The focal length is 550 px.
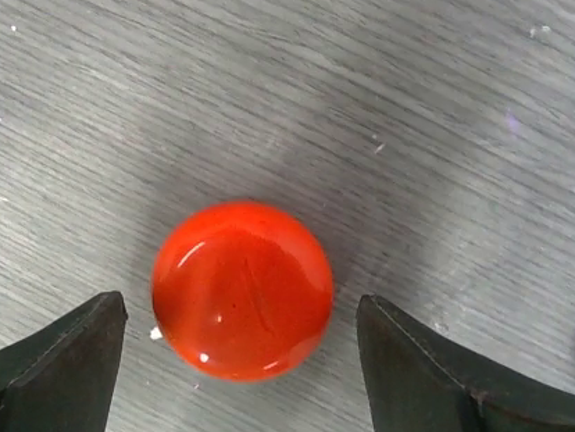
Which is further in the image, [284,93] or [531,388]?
[284,93]

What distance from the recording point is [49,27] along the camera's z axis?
0.148 metres

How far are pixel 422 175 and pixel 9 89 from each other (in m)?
0.118

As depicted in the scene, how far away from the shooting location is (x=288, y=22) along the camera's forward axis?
0.475 ft

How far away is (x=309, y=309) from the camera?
13.7 centimetres

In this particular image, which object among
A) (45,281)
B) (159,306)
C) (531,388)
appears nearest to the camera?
(531,388)

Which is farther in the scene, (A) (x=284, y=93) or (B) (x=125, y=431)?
(B) (x=125, y=431)

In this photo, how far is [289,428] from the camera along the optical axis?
16.6cm

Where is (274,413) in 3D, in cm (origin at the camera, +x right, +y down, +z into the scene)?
(-0.4, 6.1, 16.5)

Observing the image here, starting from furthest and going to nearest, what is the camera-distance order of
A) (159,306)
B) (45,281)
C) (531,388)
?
(45,281) → (159,306) → (531,388)

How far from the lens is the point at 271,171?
0.498 ft

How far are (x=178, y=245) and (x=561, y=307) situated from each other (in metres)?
0.106

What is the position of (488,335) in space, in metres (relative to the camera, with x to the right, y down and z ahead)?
(0.057, 0.034, 0.157)

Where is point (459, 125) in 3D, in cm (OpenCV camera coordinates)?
(4.5, -2.3, 14.7)

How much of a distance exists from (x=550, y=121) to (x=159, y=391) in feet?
0.443

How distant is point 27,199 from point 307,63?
9.0 cm

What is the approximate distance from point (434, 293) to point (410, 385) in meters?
0.056

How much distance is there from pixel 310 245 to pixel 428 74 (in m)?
0.054

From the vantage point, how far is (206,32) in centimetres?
14.6

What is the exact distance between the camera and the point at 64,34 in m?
0.148

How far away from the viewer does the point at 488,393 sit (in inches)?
3.15

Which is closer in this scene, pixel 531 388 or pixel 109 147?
pixel 531 388

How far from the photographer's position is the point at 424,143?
14.9 cm
